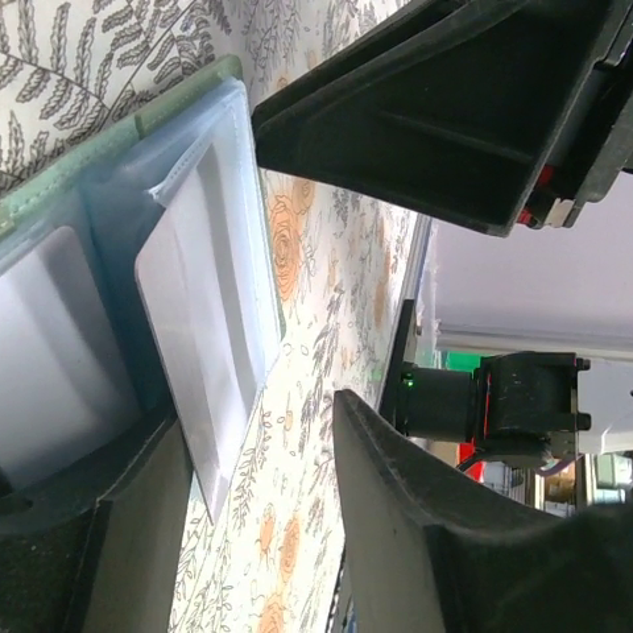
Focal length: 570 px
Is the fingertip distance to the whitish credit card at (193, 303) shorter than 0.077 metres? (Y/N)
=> Y
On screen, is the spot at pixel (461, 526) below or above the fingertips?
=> below
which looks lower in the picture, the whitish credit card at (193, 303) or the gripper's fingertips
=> the gripper's fingertips
